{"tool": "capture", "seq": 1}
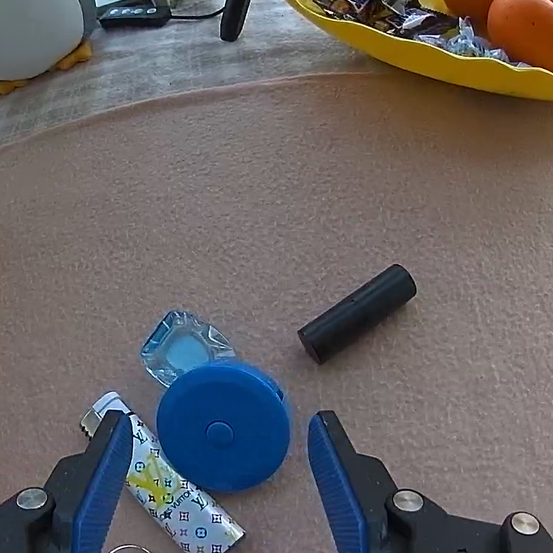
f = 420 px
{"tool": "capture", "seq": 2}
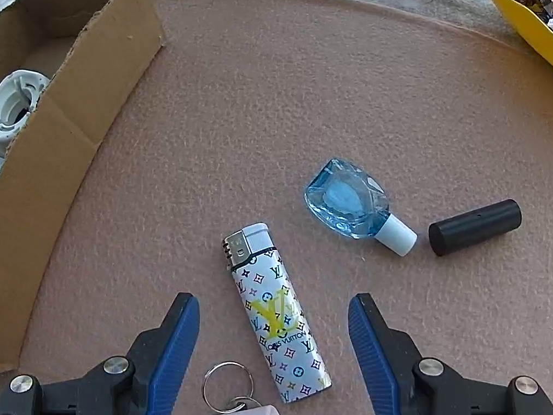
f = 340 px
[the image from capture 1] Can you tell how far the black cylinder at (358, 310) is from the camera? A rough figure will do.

16 cm.

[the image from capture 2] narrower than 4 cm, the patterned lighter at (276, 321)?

Yes.

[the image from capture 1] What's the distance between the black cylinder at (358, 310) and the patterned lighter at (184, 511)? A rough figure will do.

10 cm.

